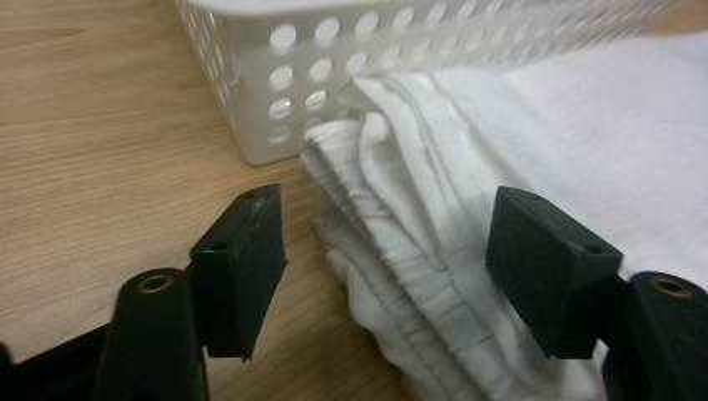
[request] Find the distance between the spot at pixel [102, 228] and the camera. (in m) Round it.
[reply] 0.14 m.
[request] What's the spatial distance between the spot at pixel [102, 228] and the spot at pixel [446, 348]? (in m) Round it.
[reply] Estimated: 0.13 m.
[request] whether the spot at pixel [119, 234] is farther from the viewer than the spot at pixel [378, 172]
Yes or no?
[reply] yes
[request] So how far away from us is the spot at pixel [142, 169] in this picture? (in m) Round it.
[reply] 0.16 m or so.
